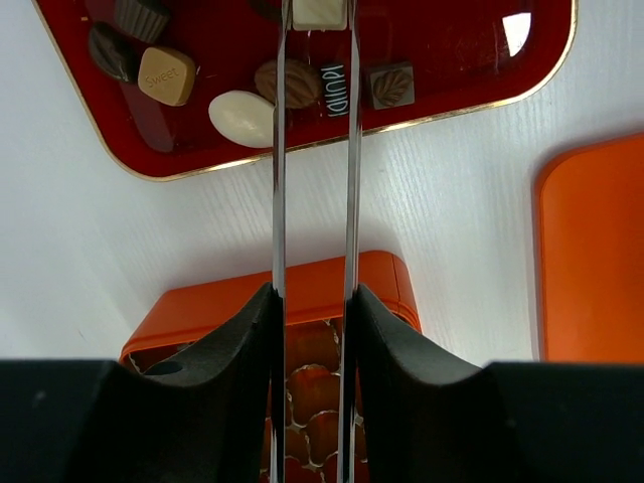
Suppose the dark red tray at [453, 60] gets flicked horizontally so it crosses the whole picture before leaving. Does it go left or right?
=> Left.
If a crop mistakenly cut the tan square at [166, 75] out of the photo, which half was kept, right or left?
=> Right.
If someone looked at this image through the back of the sheet, on which side of the tan square at [166, 75] would they see the dark square at [389, 85], left or right?
=> Left.
